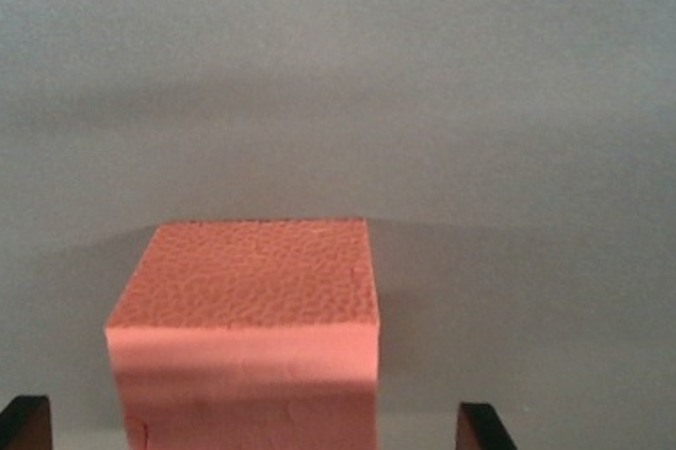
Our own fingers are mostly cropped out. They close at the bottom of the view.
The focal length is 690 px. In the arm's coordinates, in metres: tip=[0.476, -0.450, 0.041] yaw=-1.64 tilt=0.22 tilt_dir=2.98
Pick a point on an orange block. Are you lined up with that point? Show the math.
Orange block: at (251, 387)
Where the gripper would land: (255, 440)
Error right in the picture ≈ 0.000 m
Error up in the picture ≈ 0.023 m
Picture right, in the arm's axes = (cos(yaw), sin(yaw)) = (cos(-1.64), sin(-1.64)) = (-0.069, -0.998)
Picture up, in the arm's axes = (-sin(yaw), cos(yaw)) = (0.998, -0.069)
Move = error right · picture right + error up · picture up = 0.000 · (-0.069, -0.998) + 0.023 · (0.998, -0.069) = (0.023, -0.002) m
Target = tip + move = (0.476, -0.450) + (0.023, -0.002) = (0.499, -0.452) m
Distance to move = √(0.023² + (-0.002)²) = 0.023 m
Lined up (within 0.02 m)? 0.023 ≥ 0.02, so no
